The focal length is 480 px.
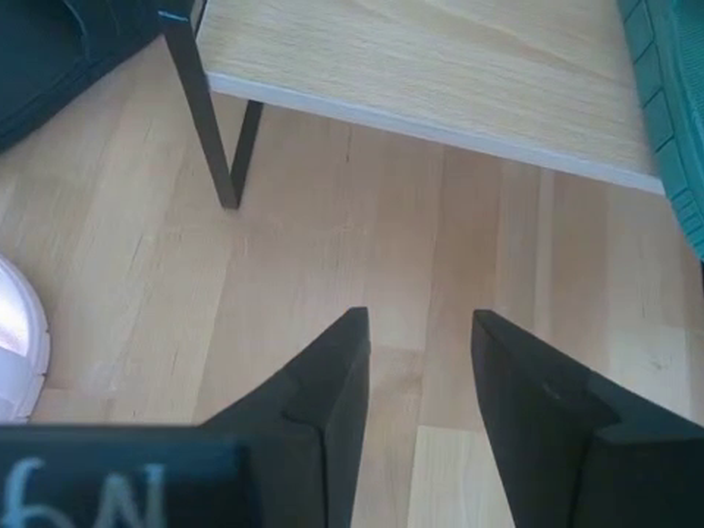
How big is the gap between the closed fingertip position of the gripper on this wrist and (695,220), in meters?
0.159

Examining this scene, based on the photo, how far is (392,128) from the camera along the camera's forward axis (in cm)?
20.6

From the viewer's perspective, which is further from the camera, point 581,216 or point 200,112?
point 581,216

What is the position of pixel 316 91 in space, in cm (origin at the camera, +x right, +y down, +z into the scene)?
(-1.4, -7.0, 19.3)

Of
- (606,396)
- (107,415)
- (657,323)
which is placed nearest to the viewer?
(606,396)

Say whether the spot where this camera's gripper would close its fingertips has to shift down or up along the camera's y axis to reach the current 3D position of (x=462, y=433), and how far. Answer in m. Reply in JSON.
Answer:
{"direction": "down", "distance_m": 0.095}

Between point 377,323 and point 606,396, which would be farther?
point 377,323

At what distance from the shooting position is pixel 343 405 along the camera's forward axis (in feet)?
0.239

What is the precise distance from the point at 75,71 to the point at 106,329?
17.5 cm

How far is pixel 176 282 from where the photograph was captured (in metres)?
0.319

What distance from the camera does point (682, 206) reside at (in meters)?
0.199

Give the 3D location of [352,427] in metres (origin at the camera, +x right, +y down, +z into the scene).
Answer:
(0.000, 0.029, 0.085)

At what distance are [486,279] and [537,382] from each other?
0.289 metres

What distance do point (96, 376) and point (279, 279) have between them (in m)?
0.125

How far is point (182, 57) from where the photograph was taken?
0.613 ft

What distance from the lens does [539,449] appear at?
7.3 centimetres

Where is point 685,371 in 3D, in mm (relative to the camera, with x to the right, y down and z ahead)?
(259, 84, 353)

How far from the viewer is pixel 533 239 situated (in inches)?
14.52

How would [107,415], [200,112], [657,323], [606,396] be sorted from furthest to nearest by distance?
[657,323] → [107,415] → [200,112] → [606,396]

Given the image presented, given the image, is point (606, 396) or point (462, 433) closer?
point (606, 396)

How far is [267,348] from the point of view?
314 millimetres

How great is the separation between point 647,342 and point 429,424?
0.621ft

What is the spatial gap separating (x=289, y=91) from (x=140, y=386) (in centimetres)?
20.6

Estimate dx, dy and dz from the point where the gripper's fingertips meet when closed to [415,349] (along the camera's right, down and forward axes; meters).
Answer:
(0.028, 0.041, 0.219)

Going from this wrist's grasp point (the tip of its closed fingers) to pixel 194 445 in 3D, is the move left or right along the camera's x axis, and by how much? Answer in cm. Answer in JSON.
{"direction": "left", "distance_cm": 2.8}

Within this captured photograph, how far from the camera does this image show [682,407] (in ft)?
1.127

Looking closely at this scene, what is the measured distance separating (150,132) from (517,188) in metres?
0.282
